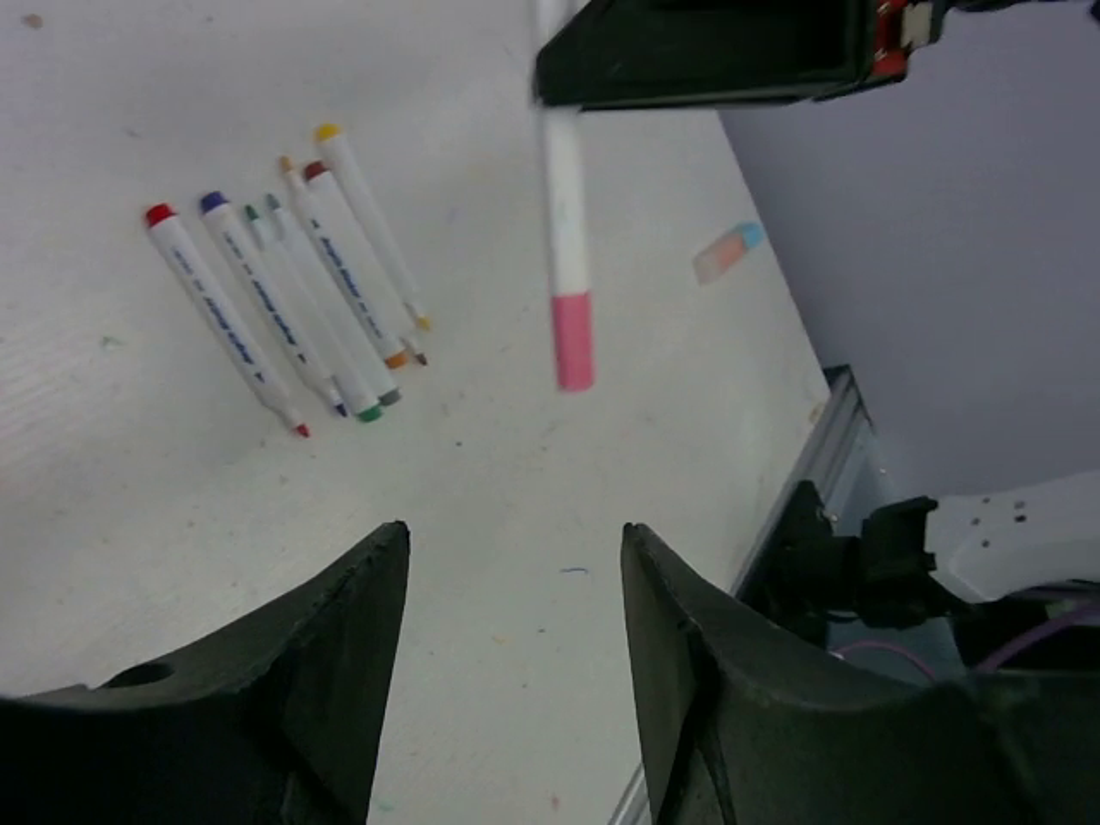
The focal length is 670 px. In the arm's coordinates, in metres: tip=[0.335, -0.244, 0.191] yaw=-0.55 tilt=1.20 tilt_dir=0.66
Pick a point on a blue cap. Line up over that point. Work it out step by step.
Blue cap: pixel (212, 198)
Where the gripper would land: (238, 545)
Offset right in the image ≈ -0.030 m
Offset up in the image ≈ 0.146 m
Image right, in the arm's axes = (cos(yaw), sin(yaw)) = (cos(-0.55), sin(-0.55)) = (0.853, -0.523)
Image up, in the arm's axes = (-sin(yaw), cos(yaw)) = (0.523, 0.853)
Move = offset right × image right + offset up × image up = -0.030 × (0.853, -0.523) + 0.146 × (0.523, 0.853) = (0.051, 0.140) m
Goal = tip + move = (0.335, -0.244) + (0.051, 0.140) = (0.386, -0.104) m
Distance to move = √(0.051² + 0.140²) = 0.149 m
Lined up before moving (within 0.02 m)? 0.149 ≥ 0.02, so no
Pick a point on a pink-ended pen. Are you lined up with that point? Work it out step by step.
Pink-ended pen: pixel (559, 124)
Where the gripper would land: (238, 545)
Offset right in the image ≈ 0.012 m
Offset up in the image ≈ 0.108 m
Image right, in the arm's axes = (cos(yaw), sin(yaw)) = (cos(-0.55), sin(-0.55)) = (0.853, -0.523)
Image up, in the arm's axes = (-sin(yaw), cos(yaw)) = (0.523, 0.853)
Move = offset right × image right + offset up × image up = 0.012 × (0.853, -0.523) + 0.108 × (0.523, 0.853) = (0.067, 0.086) m
Goal = tip + move = (0.335, -0.244) + (0.067, 0.086) = (0.402, -0.158) m
Distance to move = √(0.067² + 0.086²) = 0.109 m
Lined up (within 0.02 m)? 0.109 ≥ 0.02, so no
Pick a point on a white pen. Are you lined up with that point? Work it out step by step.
White pen: pixel (169, 236)
Where the gripper would land: (238, 545)
Offset right in the image ≈ -0.043 m
Offset up in the image ≈ 0.122 m
Image right, in the arm's axes = (cos(yaw), sin(yaw)) = (cos(-0.55), sin(-0.55)) = (0.853, -0.523)
Image up, in the arm's axes = (-sin(yaw), cos(yaw)) = (0.523, 0.853)
Move = offset right × image right + offset up × image up = -0.043 × (0.853, -0.523) + 0.122 × (0.523, 0.853) = (0.027, 0.127) m
Goal = tip + move = (0.335, -0.244) + (0.027, 0.127) = (0.362, -0.117) m
Distance to move = √(0.027² + 0.127²) = 0.130 m
Lined up (within 0.02 m)? 0.130 ≥ 0.02, so no
